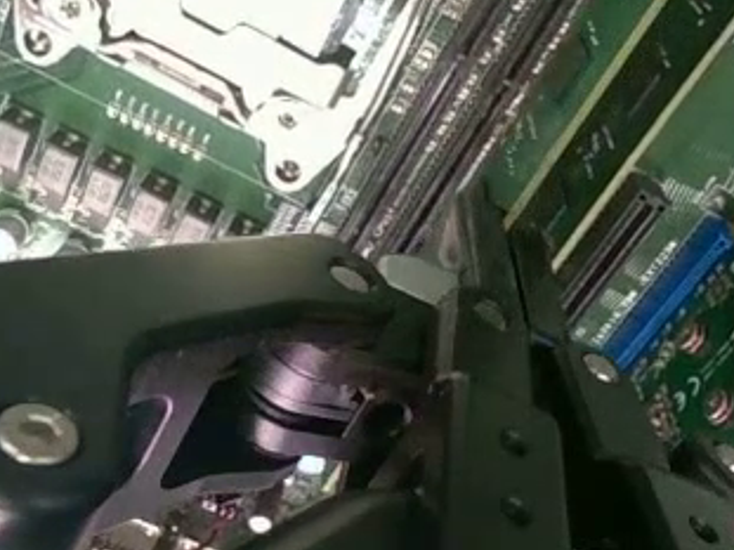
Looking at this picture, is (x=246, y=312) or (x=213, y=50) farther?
(x=213, y=50)

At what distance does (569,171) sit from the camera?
0.178 metres

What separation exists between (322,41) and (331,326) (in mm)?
87

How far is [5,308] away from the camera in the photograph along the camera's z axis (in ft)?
0.279

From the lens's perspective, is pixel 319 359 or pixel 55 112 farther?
pixel 55 112

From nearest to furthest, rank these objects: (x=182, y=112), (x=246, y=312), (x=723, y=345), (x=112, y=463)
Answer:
(x=112, y=463), (x=246, y=312), (x=723, y=345), (x=182, y=112)

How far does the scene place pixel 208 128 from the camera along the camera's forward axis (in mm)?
200

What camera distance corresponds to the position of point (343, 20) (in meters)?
0.180

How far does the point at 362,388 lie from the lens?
0.381ft

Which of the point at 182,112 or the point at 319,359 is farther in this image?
the point at 182,112

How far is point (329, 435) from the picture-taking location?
11.5 cm

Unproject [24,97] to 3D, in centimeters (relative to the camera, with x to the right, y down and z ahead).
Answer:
(-7.1, -3.7, 20.0)

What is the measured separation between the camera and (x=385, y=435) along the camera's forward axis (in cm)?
11.6

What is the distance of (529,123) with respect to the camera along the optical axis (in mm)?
182

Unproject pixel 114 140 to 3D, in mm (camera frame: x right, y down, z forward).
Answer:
(-53, -28, 202)

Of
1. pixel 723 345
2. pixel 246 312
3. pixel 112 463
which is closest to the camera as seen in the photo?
pixel 112 463

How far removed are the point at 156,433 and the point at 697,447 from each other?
0.230 ft

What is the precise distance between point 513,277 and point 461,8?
0.063 meters

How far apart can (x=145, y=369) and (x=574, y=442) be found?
0.053m

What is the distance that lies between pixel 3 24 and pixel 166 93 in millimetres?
34

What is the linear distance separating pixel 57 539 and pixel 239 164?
13.9 cm

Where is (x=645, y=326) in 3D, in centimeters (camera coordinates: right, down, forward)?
(6.2, 1.2, 20.4)

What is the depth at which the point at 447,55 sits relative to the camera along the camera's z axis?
18.6cm
